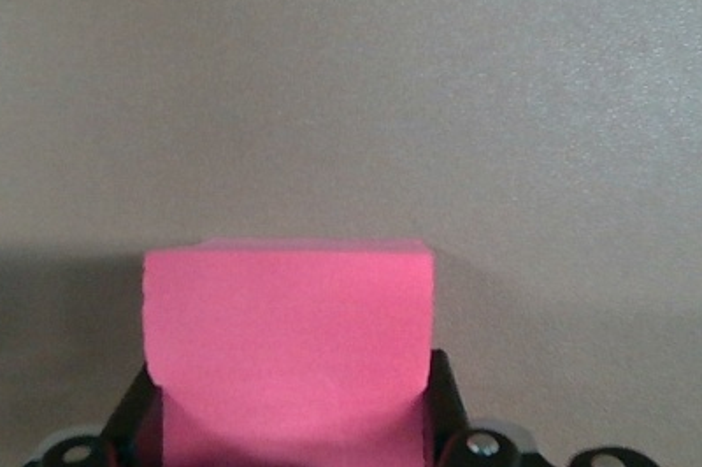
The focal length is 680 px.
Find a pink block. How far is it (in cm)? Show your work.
Location: (286, 350)
Edges: (165, 397), (420, 397)
Span in the image = 420 − 165 = 255 px
True span ≈ 5.0 cm
Depth = focal length × true span ÷ span in the image = 680 × 5.0 ÷ 255 = 13.3 cm
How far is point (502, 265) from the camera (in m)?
0.19
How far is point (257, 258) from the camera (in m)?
0.13
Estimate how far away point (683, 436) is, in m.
0.19
